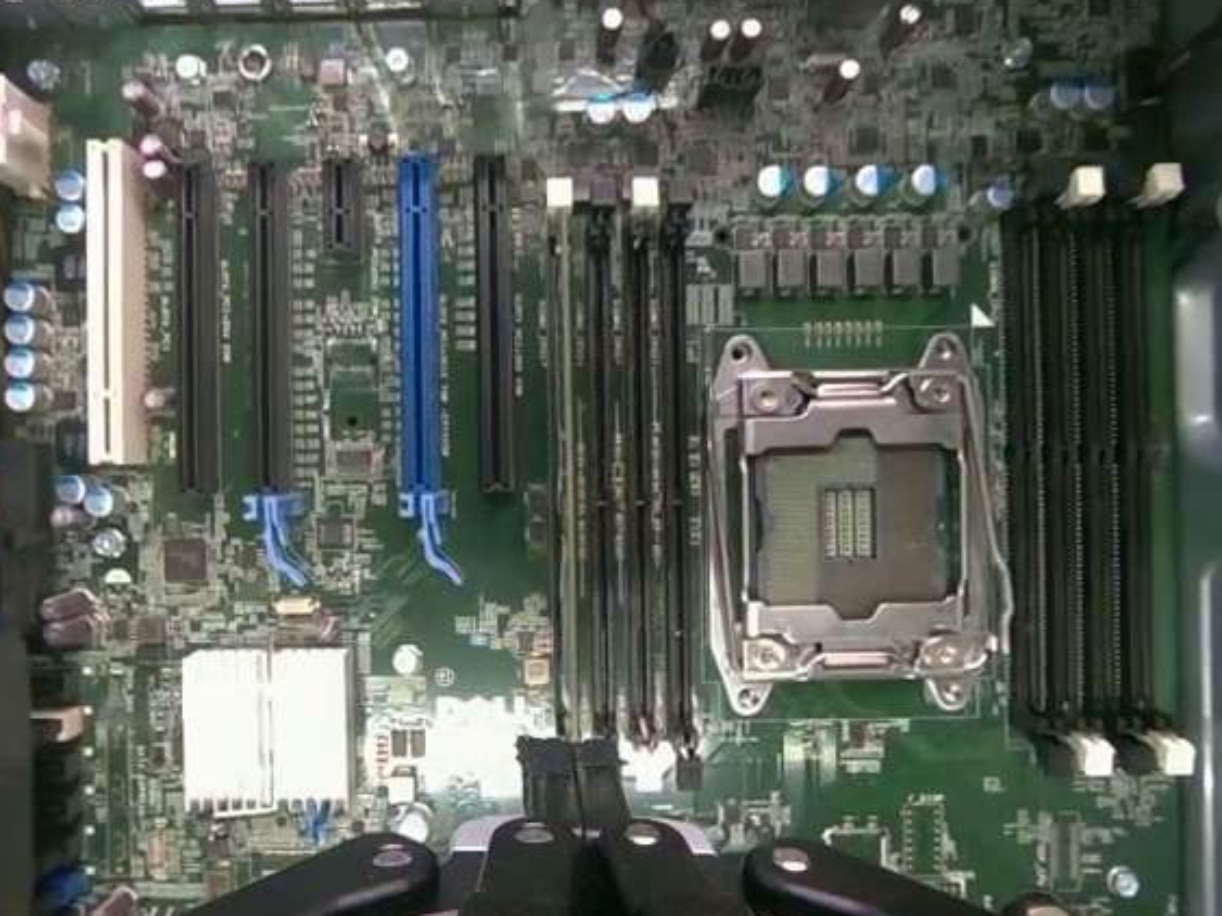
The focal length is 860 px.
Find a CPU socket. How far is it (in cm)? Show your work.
Pixel: (856, 561)
Edges: (853, 369), (859, 678)
Size in pixels = sqrt((859 - 853)^2 + (678 - 369)^2) = 309 px
True size ≈ 8.3 cm
Distance from the camera = focal length * true size / size in pixels = 860 * 8.3 / 309 = 23.1 cm
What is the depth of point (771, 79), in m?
0.24
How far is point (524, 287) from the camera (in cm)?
23.6
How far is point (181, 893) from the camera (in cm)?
23.6
